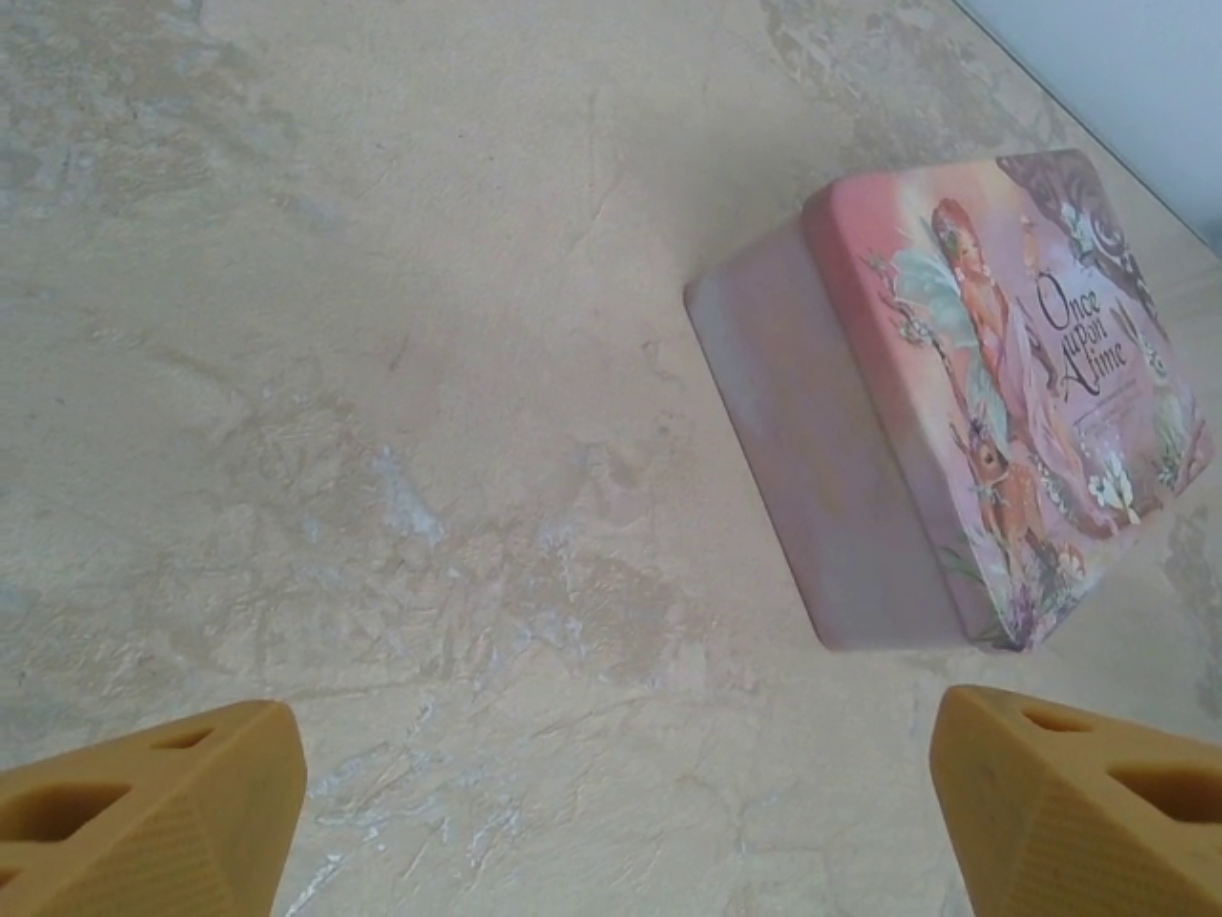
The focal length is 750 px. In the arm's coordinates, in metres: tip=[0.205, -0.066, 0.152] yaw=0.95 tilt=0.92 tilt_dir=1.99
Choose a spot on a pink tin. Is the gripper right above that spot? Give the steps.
Pink tin: at (965, 415)
Where the gripper would land: (326, 703)
Gap right in the picture ≈ 0.187 m
Gap up in the picture ≈ 0.098 m
Picture right, in the arm's axes = (cos(yaw), sin(yaw)) = (cos(0.95), sin(0.95)) = (0.582, 0.813)
Picture up, in the arm's axes = (-sin(yaw), cos(yaw)) = (-0.813, 0.582)
Move = gap right × picture right + gap up × picture up = 0.187 × (0.582, 0.813) + 0.098 × (-0.813, 0.582) = (0.029, 0.209) m
Target = tip + move = (0.205, -0.066) + (0.029, 0.209) = (0.234, 0.143) m
Distance to move = √(0.029² + 0.209²) = 0.211 m
Lined up (within 0.02 m)? 0.211 ≥ 0.02, so no
